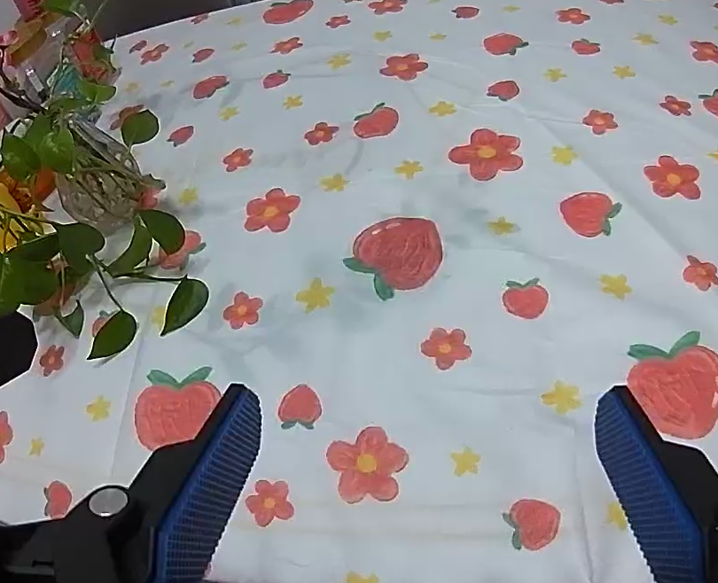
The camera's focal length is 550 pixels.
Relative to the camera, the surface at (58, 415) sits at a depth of 0.437 meters.
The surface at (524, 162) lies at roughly 0.473 meters from the camera.
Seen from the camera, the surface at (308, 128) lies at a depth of 0.566 meters.
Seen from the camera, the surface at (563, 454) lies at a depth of 0.330 meters.
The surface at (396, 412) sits 0.375 meters from the camera.
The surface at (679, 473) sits 0.084 meters from the camera.
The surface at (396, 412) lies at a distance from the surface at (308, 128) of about 0.330 meters.
